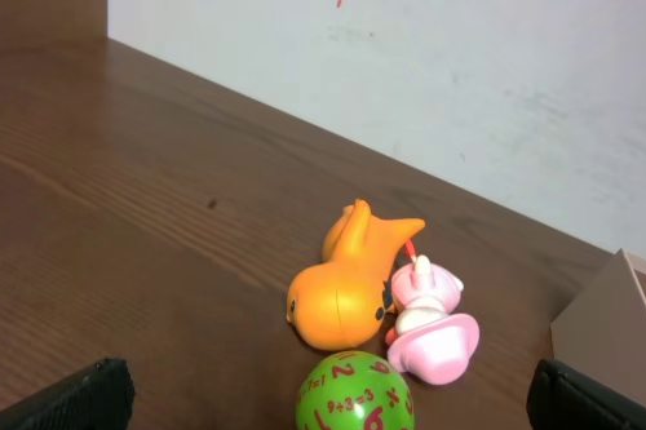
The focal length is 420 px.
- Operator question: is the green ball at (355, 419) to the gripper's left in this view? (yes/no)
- no
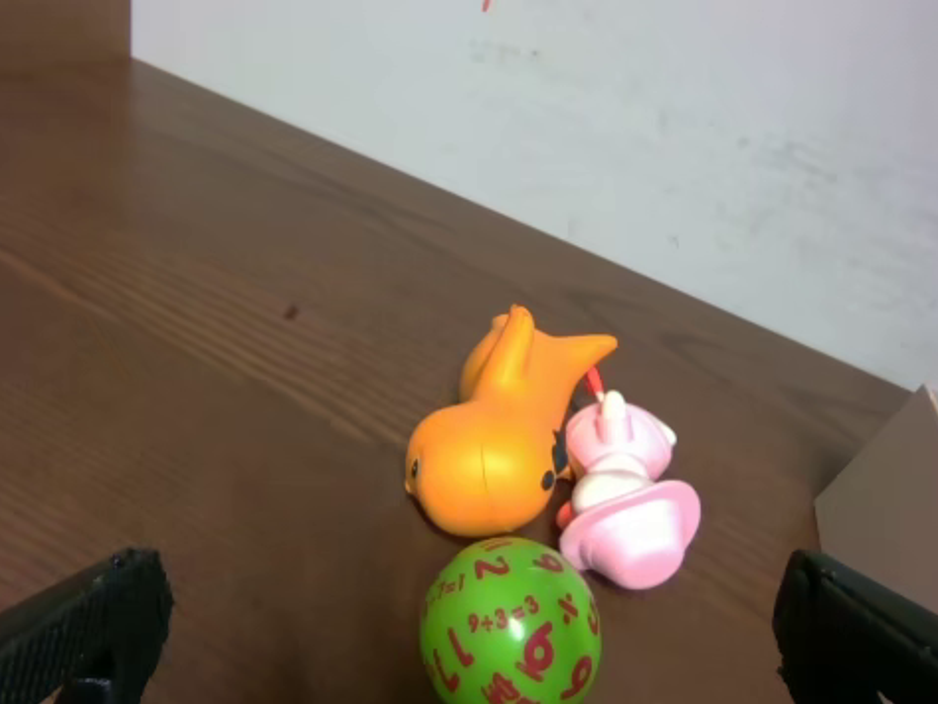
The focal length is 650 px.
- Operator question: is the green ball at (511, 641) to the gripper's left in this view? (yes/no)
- no
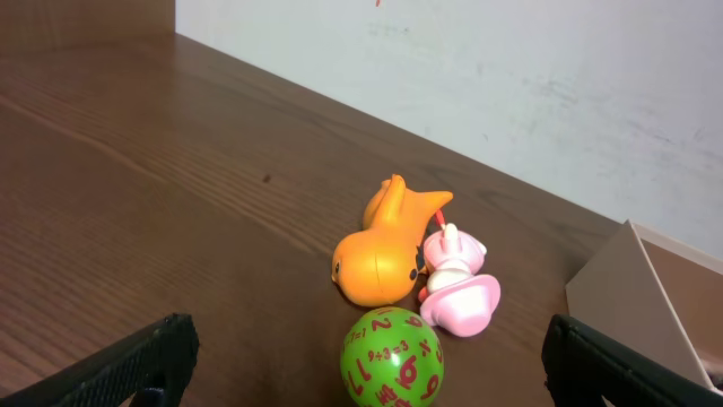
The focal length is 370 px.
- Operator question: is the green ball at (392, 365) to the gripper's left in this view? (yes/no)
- no
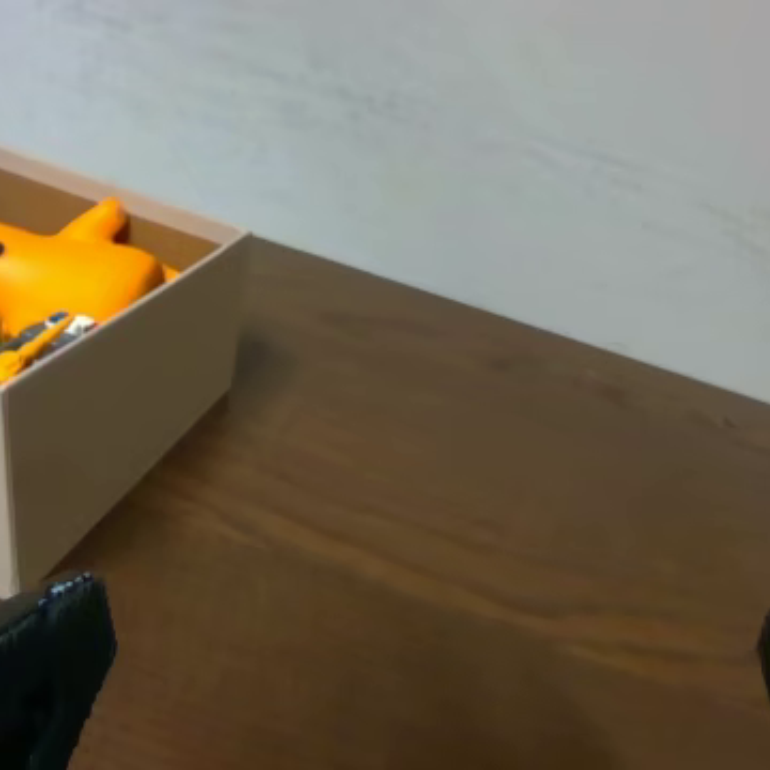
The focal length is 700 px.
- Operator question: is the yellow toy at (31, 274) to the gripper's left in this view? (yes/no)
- yes
